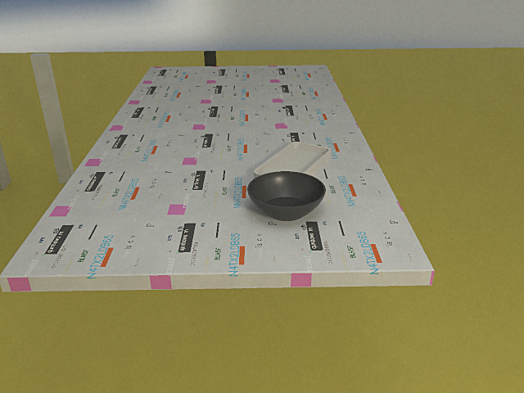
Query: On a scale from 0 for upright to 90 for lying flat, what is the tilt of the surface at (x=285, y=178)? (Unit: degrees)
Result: 27
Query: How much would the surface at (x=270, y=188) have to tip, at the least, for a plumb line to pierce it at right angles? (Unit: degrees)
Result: 52
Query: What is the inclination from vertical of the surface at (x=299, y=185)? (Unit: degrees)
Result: 35
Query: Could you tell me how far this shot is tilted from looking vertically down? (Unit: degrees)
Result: 61
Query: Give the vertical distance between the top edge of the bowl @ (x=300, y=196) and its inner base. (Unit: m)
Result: 0.038
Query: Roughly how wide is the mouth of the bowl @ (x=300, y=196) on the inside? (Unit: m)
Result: 0.128
